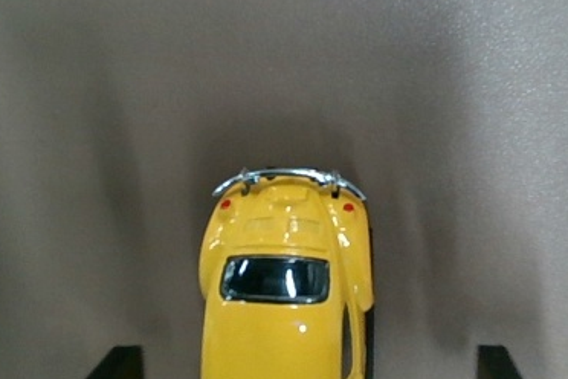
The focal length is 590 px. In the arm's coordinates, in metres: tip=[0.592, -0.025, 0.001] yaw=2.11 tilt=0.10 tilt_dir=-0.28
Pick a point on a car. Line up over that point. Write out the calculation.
Car: at (287, 350)
Spot straight below the gripper: (311, 360)
Gap right in the picture: about -0.001 m
Gap up in the picture: about 0.017 m
Picture right, in the arm's axes = (cos(yaw), sin(yaw)) = (cos(2.11), sin(2.11)) = (-0.513, 0.858)
Picture up, in the arm's axes = (-sin(yaw), cos(yaw)) = (-0.858, -0.513)
Move = gap right * picture right + gap up * picture up = -0.001 * (-0.513, 0.858) + 0.017 * (-0.858, -0.513) = (-0.014, -0.010) m
New position = tip + move = (0.592, -0.025) + (-0.014, -0.010) = (0.578, -0.035) m
Distance to move = sqrt((-0.014)^2 + (-0.010)^2) = 0.017 m
Lined up already (within 0.02 m)? 0.017 < 0.02, so yes
